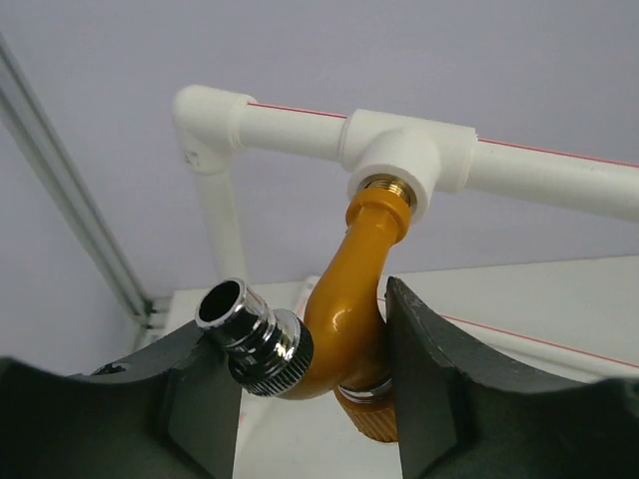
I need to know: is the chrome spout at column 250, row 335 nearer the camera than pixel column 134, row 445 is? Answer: no
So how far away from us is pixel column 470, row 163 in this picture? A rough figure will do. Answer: roughly 181 mm
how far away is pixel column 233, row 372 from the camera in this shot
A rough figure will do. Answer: roughly 103 mm
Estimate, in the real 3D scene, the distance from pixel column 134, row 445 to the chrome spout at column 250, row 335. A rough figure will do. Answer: roughly 41 mm
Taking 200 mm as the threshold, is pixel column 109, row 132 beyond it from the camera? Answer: yes
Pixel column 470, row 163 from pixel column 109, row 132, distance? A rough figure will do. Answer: roughly 415 mm
